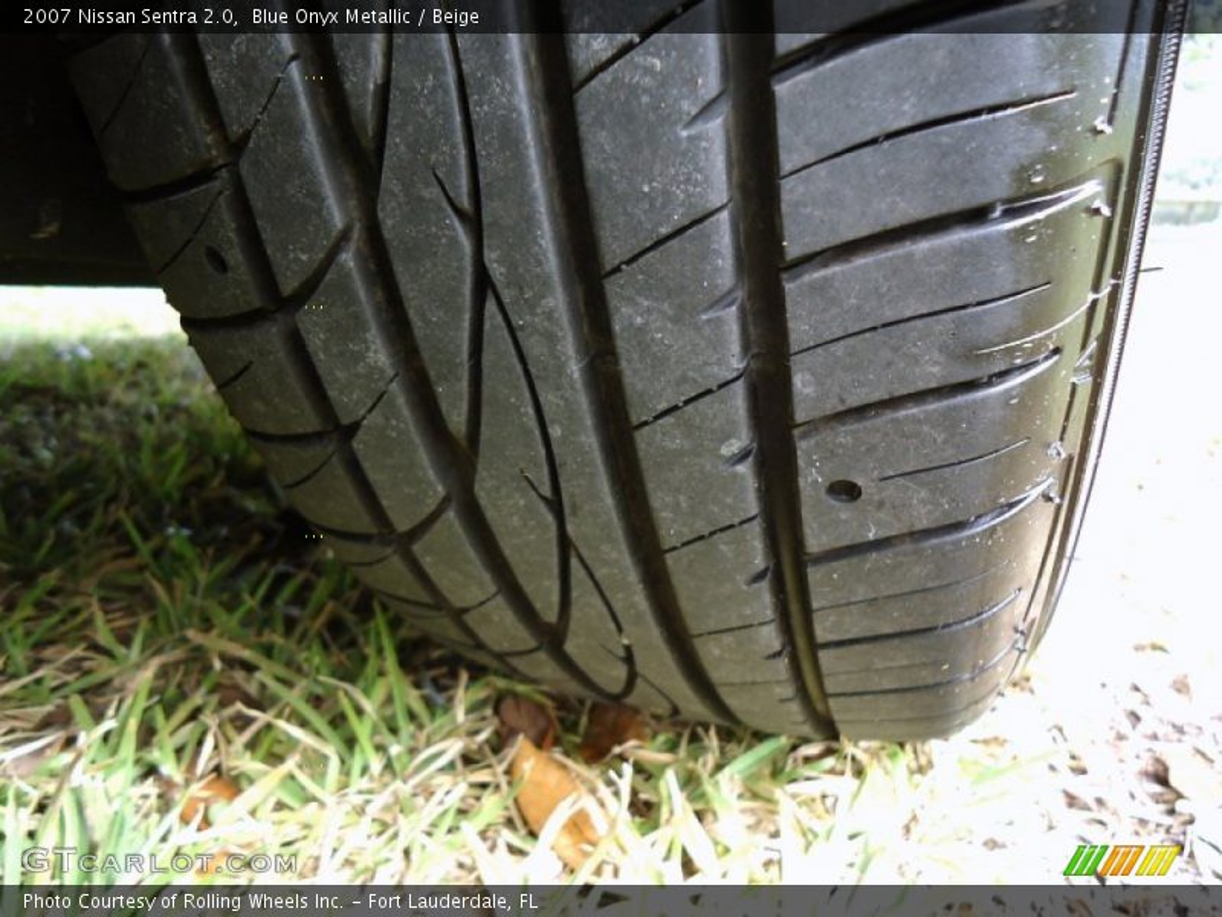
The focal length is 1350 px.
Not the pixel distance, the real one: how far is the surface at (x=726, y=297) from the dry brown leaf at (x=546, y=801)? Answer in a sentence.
The actual distance between the surface at (x=726, y=297) and the dry brown leaf at (x=546, y=801) is close to 17.2 centimeters.

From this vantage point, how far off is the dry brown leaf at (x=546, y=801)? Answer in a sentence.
From the lens, the dry brown leaf at (x=546, y=801) is about 37.4 centimeters away.

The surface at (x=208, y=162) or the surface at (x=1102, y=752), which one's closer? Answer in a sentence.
Of the surface at (x=1102, y=752) and the surface at (x=208, y=162), the shallower in depth is the surface at (x=208, y=162).

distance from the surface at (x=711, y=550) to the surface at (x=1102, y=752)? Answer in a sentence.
From the surface at (x=711, y=550) to the surface at (x=1102, y=752) it is 18.0 centimeters.

